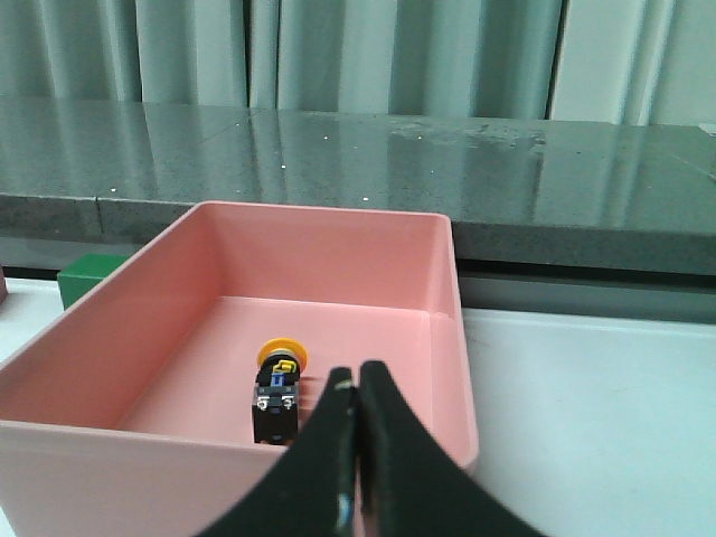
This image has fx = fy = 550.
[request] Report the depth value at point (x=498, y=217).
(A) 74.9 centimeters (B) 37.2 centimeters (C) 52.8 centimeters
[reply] (C) 52.8 centimeters
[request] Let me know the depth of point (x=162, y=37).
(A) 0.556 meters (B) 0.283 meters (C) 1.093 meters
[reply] (C) 1.093 meters
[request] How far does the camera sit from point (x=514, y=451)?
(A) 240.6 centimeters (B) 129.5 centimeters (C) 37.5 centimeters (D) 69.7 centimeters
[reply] (C) 37.5 centimeters
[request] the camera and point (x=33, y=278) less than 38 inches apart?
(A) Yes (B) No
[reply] (A) Yes
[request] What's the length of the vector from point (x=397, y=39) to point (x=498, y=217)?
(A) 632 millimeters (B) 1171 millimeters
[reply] (A) 632 millimeters
